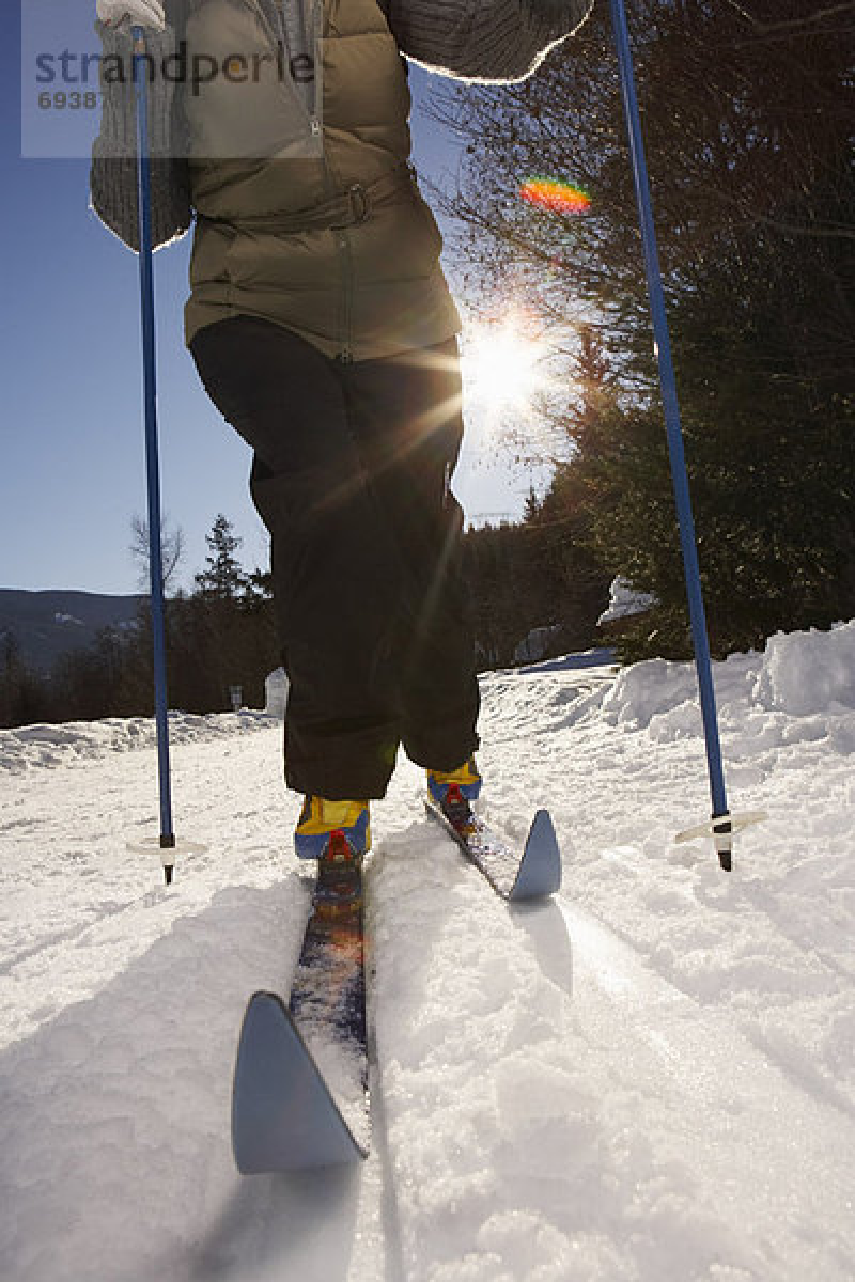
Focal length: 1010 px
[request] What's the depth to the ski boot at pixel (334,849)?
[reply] That's 137.0 cm.
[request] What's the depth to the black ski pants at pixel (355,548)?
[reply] That's 137.1 cm.
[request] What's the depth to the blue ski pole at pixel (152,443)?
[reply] That's 163.8 cm.
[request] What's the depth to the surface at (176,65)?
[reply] That's 151.4 cm.
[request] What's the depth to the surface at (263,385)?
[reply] That's 141.9 cm.
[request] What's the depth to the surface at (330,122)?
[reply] That's 147.5 cm.
